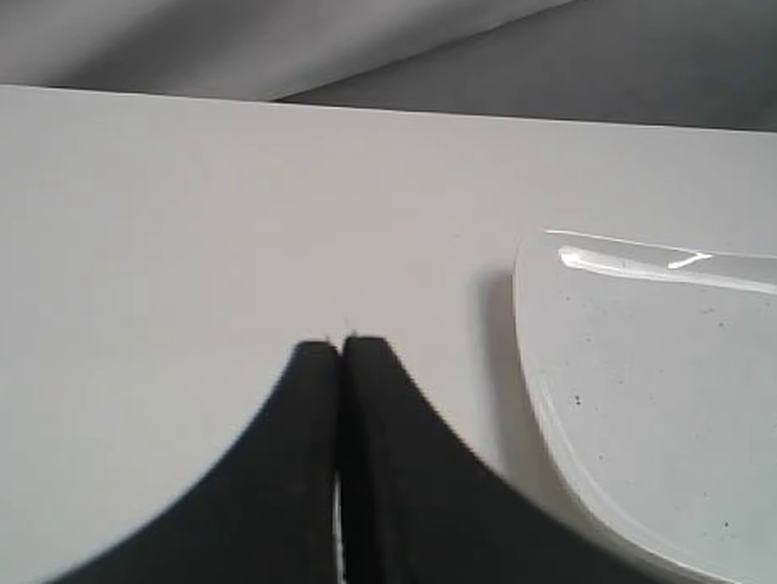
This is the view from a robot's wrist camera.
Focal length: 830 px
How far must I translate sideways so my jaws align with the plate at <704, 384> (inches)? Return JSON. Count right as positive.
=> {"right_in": 7.1}
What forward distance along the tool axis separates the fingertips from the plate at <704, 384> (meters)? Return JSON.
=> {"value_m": 0.256}
